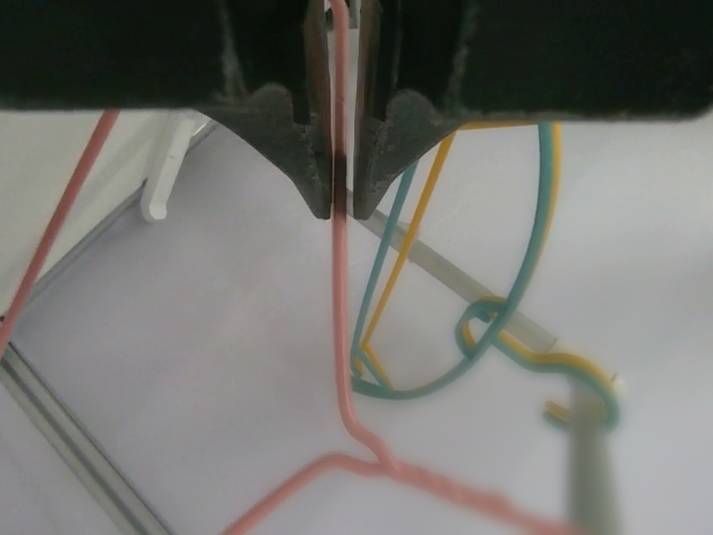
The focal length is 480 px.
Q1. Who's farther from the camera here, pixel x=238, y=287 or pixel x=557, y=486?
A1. pixel x=238, y=287

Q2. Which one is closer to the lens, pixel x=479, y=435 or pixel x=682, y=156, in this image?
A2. pixel x=479, y=435

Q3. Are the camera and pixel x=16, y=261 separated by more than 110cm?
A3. no

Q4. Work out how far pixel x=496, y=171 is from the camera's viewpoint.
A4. 68.6cm

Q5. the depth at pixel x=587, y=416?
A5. 28.4cm

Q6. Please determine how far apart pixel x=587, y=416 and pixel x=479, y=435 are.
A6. 29.2cm

